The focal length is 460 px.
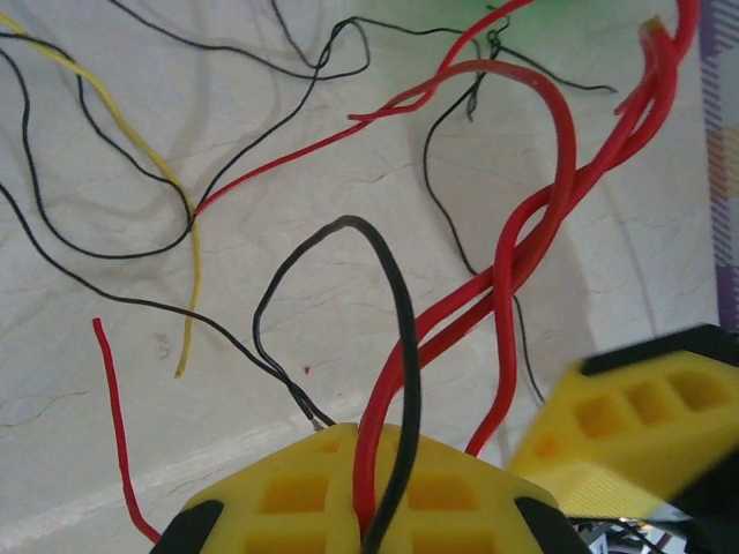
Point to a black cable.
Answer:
(402, 301)

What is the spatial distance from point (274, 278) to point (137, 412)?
0.305 ft

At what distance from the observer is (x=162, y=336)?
221 mm

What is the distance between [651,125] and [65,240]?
21.8cm

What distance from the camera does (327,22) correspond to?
26.3 cm

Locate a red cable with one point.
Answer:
(553, 219)

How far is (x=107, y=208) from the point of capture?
208mm

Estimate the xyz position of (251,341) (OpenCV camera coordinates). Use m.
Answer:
(-0.060, 0.034, 0.243)

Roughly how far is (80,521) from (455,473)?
0.211m

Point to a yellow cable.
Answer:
(196, 267)

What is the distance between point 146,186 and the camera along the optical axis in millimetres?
216

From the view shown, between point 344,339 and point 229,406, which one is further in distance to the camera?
point 344,339

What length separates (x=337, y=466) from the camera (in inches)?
2.80

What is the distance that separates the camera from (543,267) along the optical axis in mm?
365

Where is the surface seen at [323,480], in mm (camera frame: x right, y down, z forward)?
(-6, 32, 71)

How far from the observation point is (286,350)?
25.4 centimetres

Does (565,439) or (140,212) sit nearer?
(565,439)

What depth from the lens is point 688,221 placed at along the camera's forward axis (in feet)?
1.604

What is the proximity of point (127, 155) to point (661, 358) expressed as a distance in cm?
22.4

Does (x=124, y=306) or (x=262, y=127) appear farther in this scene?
(x=262, y=127)
